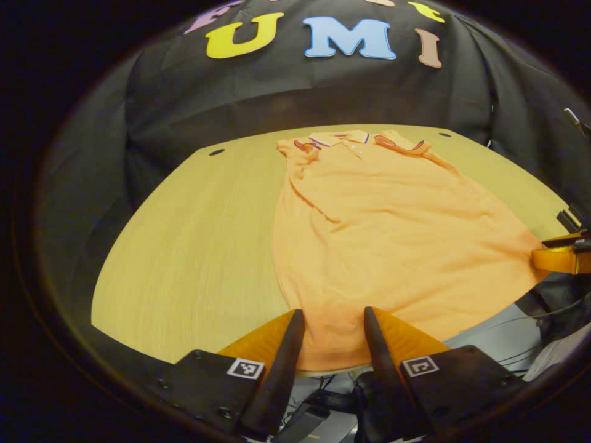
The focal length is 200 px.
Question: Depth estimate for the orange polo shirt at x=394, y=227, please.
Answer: 8.7 in

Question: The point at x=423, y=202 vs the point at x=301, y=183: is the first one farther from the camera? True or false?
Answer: false

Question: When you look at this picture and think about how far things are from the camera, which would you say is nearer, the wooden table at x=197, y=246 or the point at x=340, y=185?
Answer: the wooden table at x=197, y=246

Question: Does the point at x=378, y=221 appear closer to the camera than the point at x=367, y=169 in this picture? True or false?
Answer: true

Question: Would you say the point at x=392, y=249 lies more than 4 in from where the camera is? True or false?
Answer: true

